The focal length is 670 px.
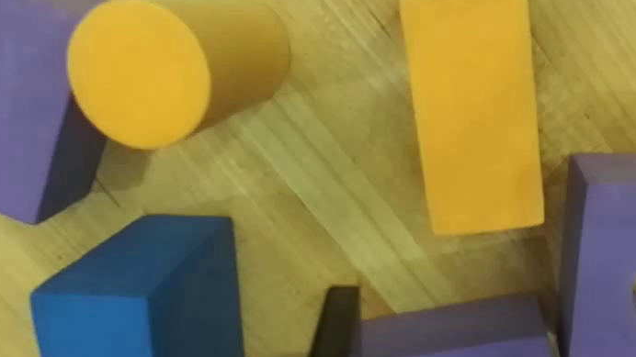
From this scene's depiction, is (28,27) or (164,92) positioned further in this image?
(28,27)

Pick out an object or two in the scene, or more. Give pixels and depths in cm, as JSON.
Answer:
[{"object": "orange arch", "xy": [476, 108], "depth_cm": 20.4}, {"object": "notched purple block", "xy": [607, 274], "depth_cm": 20.9}]

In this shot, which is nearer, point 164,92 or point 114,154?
point 164,92

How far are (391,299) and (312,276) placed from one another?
0.109ft

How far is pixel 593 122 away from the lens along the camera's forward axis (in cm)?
23.4

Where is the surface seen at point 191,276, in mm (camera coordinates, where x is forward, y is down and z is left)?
(236, 34, 42)

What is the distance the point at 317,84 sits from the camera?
0.255 metres

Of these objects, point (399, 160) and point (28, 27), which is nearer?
point (28, 27)

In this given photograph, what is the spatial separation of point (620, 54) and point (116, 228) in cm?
20.7

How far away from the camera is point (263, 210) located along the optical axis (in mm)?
273

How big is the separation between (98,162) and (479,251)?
0.153 meters

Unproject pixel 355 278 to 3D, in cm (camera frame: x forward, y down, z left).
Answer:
(27.2, 4.1, -1.5)

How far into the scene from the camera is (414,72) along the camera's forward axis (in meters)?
0.206

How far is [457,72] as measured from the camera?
20.3 centimetres

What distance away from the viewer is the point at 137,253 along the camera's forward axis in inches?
9.40

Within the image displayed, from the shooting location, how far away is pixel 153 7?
7.08 inches

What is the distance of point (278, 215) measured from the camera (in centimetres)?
27.2
